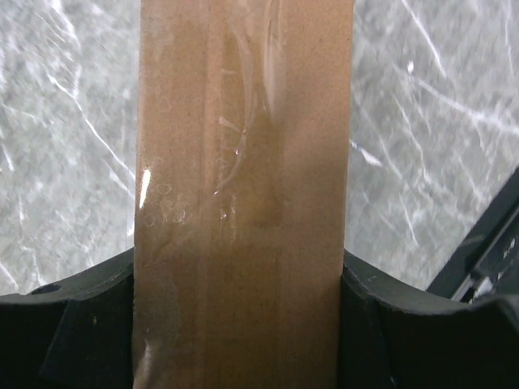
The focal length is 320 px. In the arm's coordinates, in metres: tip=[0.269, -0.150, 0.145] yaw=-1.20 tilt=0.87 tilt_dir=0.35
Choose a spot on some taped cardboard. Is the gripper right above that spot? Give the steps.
Taped cardboard: at (243, 163)
Going straight down, the gripper lands at: (245, 234)
Error right in the picture: about 0.001 m
Error up in the picture: about 0.028 m
Picture right, in the arm's axes = (cos(yaw), sin(yaw)) = (cos(-1.20), sin(-1.20)) = (0.362, -0.932)
Picture up, in the arm's axes = (-sin(yaw), cos(yaw)) = (0.932, 0.362)
Move = error right * picture right + error up * picture up = 0.001 * (0.362, -0.932) + 0.028 * (0.932, 0.362) = (0.026, 0.009) m
New position = tip + move = (0.269, -0.150) + (0.026, 0.009) = (0.295, -0.141) m
Distance to move = sqrt(0.026^2 + 0.009^2) = 0.028 m
Lined up (within 0.02 m)? 0.028 >= 0.02, so no
